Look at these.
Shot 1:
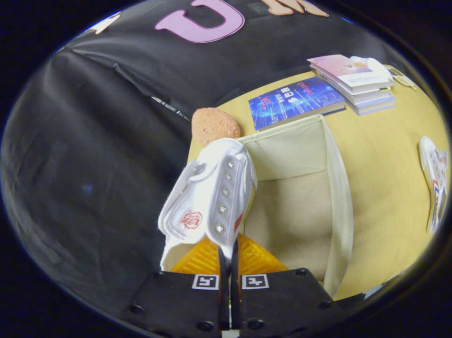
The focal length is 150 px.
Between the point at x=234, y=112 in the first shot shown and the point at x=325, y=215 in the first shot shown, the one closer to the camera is the point at x=325, y=215 in the first shot shown.
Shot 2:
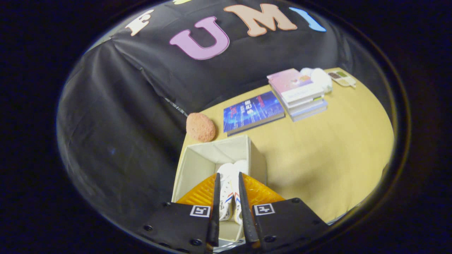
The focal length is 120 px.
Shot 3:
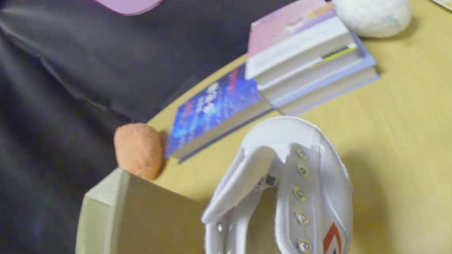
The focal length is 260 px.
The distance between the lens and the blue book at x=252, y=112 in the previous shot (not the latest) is 47.8 centimeters.
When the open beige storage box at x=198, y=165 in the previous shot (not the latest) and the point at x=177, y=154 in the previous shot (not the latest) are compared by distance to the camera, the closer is the open beige storage box at x=198, y=165 in the previous shot (not the latest).
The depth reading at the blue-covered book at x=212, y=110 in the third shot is 52.7 centimeters.
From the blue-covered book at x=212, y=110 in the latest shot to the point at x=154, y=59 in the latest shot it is 43.2 centimeters.
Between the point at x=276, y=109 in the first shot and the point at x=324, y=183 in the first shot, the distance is 25.9 centimeters.
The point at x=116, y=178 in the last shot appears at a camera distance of 31.4 centimeters.
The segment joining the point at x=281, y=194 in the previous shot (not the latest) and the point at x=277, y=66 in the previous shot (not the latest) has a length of 74.3 centimeters.
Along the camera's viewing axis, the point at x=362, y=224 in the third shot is 23.0 centimeters out.
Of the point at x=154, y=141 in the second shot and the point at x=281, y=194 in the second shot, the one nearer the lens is the point at x=281, y=194 in the second shot.
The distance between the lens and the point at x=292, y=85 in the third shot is 38.4 centimeters.
